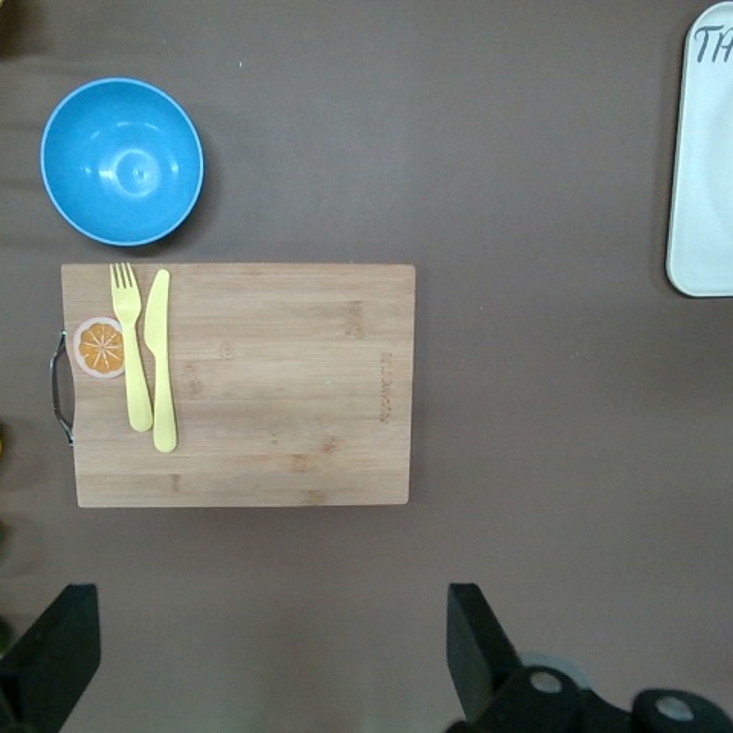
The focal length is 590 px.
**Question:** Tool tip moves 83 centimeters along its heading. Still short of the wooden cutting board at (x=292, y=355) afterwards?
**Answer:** no

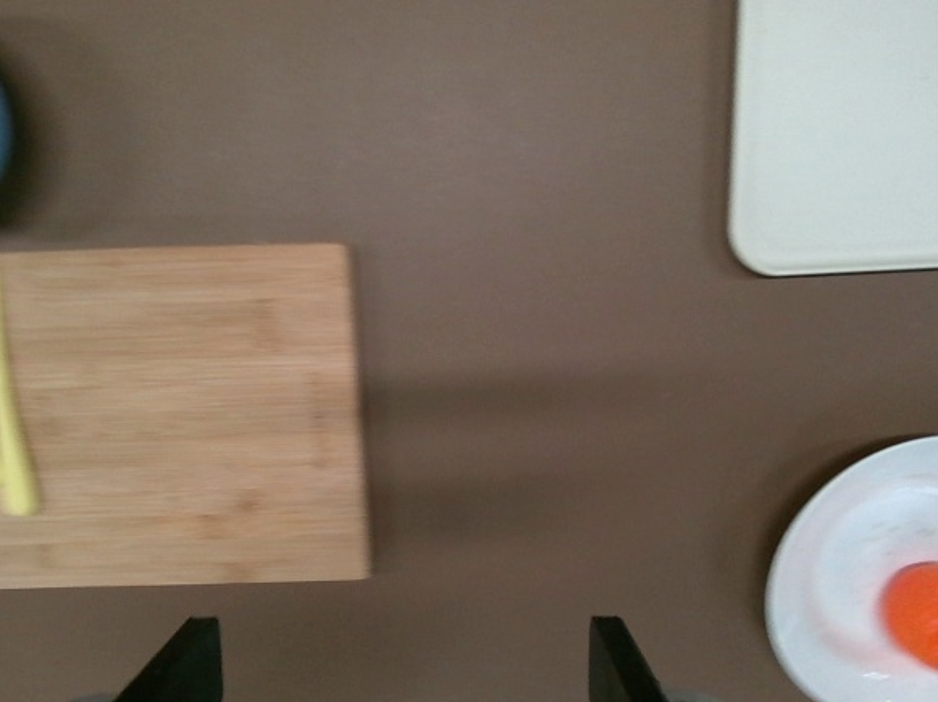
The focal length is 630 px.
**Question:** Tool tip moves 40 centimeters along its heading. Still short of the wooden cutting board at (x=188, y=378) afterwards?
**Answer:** no

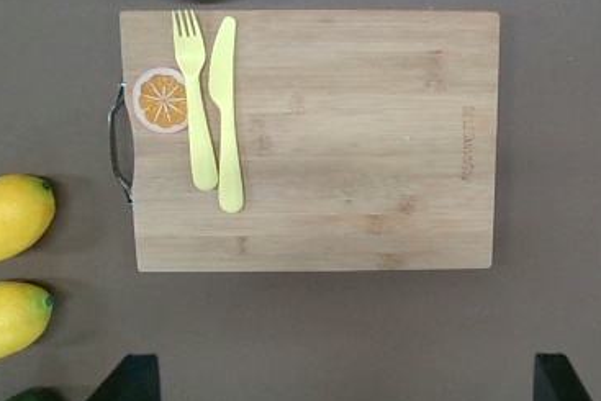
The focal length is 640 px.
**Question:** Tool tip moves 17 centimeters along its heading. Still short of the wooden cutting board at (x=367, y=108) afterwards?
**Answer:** yes

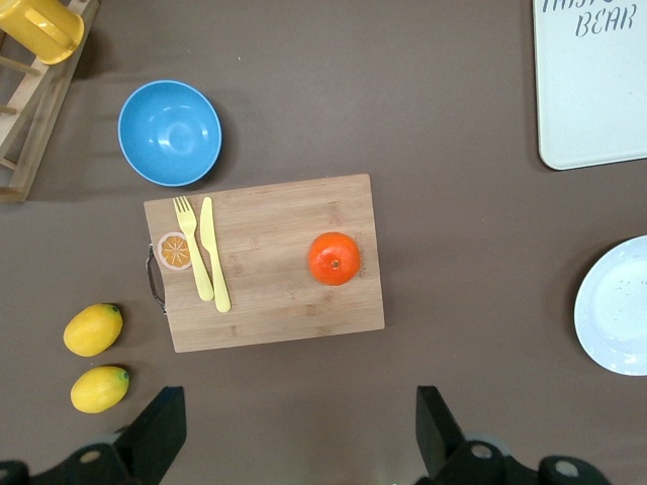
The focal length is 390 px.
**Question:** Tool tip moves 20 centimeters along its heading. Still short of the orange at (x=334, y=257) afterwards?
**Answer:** yes

